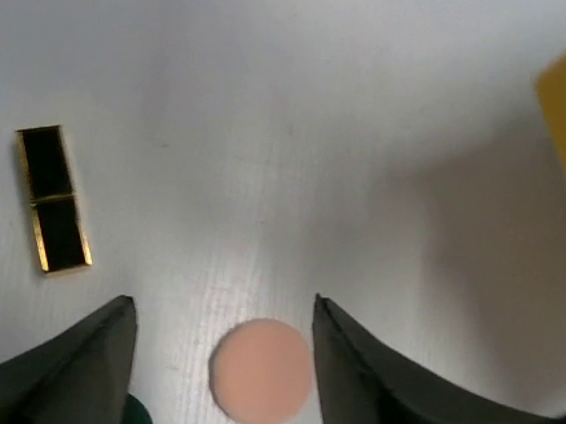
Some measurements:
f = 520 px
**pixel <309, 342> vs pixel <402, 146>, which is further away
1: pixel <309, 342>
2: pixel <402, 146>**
2: pixel <402, 146>

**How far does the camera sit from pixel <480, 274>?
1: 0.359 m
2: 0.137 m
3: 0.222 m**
1: 0.359 m

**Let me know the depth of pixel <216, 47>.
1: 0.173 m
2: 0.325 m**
2: 0.325 m

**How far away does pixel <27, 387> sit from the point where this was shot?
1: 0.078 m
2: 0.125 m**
1: 0.078 m

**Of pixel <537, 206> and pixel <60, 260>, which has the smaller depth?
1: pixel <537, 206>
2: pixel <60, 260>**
2: pixel <60, 260>

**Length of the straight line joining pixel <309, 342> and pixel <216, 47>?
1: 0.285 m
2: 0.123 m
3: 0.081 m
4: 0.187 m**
4: 0.187 m

